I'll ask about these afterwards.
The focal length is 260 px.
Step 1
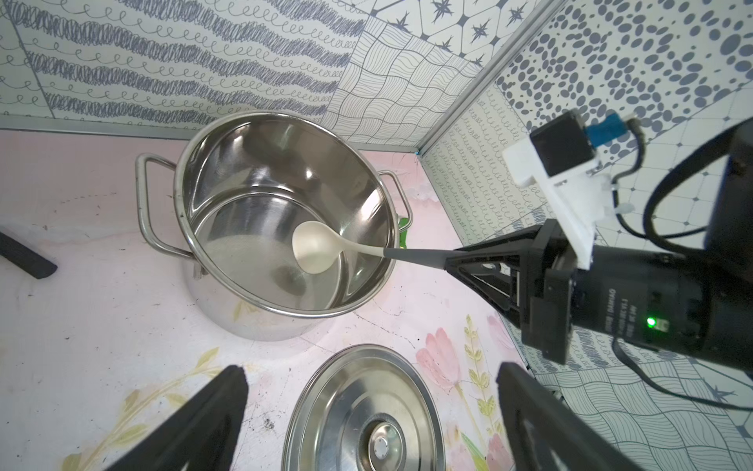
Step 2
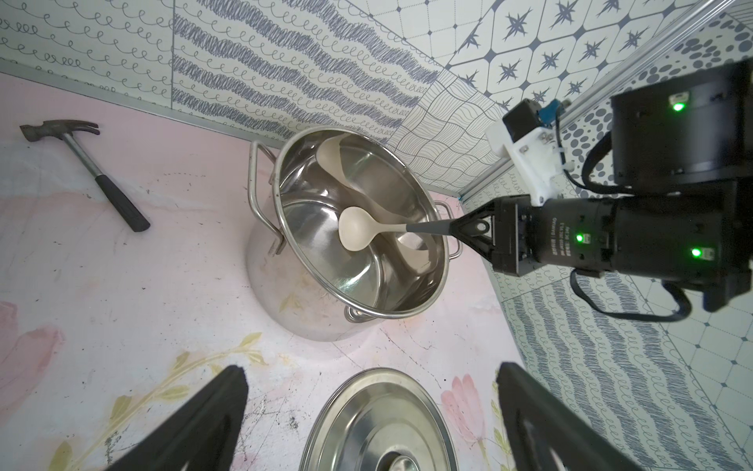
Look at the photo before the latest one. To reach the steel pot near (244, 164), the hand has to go left.
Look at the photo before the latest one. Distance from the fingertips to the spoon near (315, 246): 318 mm.
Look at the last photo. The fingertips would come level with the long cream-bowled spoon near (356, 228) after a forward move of 386 mm.
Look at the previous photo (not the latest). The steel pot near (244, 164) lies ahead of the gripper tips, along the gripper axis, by 332 mm.
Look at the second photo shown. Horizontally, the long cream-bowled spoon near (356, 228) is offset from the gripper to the left.
